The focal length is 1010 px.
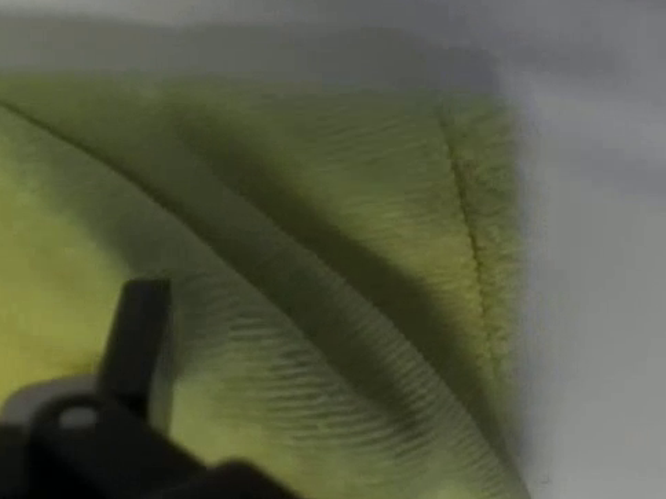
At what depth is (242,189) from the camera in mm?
206

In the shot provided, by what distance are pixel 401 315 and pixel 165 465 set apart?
4.78 inches

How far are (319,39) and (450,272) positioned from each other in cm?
5.8

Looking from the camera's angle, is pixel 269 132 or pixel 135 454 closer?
pixel 135 454

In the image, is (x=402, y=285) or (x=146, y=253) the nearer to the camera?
(x=146, y=253)

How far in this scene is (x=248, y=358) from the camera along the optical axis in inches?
7.13

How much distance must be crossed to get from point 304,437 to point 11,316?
0.061m

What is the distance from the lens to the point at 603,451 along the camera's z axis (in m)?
0.260

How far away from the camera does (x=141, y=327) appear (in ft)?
0.452

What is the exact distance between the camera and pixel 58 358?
0.193 meters

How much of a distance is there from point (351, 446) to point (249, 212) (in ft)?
0.161

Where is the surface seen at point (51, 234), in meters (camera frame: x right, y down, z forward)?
(-0.051, -0.003, 0.180)

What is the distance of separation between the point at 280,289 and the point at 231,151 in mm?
30

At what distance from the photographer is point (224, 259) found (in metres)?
0.195

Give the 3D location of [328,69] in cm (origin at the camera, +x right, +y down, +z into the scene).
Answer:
(-0.1, -3.9, 21.6)

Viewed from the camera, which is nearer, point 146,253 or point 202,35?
point 146,253

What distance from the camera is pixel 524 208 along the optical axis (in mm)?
234

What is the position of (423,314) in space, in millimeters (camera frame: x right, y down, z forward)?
(19, 14, 223)

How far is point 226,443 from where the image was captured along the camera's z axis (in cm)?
18.3

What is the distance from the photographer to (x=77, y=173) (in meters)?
0.182

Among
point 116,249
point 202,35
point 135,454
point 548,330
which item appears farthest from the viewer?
point 548,330

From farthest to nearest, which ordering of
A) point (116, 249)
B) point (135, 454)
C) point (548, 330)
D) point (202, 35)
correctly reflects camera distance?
point (548, 330), point (202, 35), point (116, 249), point (135, 454)

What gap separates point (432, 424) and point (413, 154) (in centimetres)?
5.5
